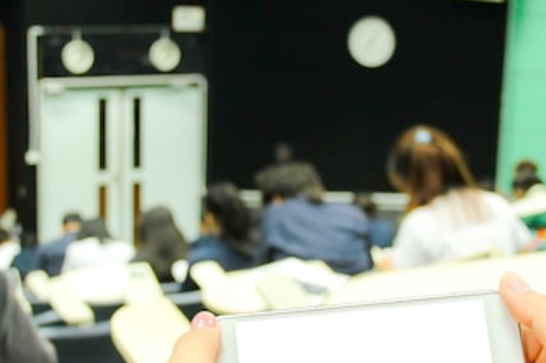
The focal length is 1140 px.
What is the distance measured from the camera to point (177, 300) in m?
2.97

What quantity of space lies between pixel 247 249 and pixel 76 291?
125 cm

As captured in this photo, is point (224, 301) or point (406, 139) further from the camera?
point (406, 139)

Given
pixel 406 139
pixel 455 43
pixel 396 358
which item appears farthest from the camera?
pixel 455 43

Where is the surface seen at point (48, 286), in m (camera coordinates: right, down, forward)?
(-0.74, 0.35, 3.72)

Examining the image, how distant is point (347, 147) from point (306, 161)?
0.32m

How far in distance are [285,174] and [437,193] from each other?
128 centimetres

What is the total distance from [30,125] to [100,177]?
625mm

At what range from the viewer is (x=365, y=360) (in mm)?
744

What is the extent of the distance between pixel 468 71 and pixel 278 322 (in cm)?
765

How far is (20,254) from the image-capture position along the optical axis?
583 centimetres

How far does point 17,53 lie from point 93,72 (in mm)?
612

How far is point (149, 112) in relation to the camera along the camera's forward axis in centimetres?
825

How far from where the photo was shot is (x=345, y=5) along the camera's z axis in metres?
8.18

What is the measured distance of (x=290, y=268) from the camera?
3279 millimetres

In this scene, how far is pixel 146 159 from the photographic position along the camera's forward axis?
8290mm

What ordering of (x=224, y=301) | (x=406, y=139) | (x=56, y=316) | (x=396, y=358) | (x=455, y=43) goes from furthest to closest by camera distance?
(x=455, y=43), (x=406, y=139), (x=56, y=316), (x=224, y=301), (x=396, y=358)

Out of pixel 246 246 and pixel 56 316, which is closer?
pixel 56 316

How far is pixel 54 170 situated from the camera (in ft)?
26.6

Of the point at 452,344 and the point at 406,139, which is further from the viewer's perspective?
the point at 406,139

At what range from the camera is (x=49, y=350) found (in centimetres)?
238

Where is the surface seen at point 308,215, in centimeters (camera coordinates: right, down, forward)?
(14, 13, 449)

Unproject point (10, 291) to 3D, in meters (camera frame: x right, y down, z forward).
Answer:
(-0.54, 0.23, 2.32)
